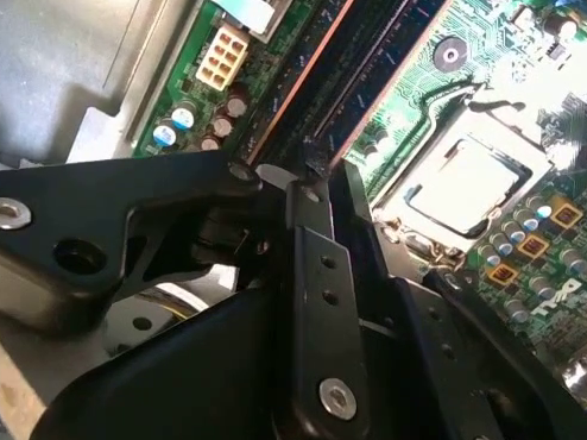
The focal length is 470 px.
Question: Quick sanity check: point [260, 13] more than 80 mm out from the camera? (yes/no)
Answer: Yes

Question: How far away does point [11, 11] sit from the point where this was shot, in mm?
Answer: 168

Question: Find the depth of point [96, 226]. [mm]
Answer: 76

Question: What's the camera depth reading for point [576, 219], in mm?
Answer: 190

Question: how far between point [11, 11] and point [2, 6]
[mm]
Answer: 3

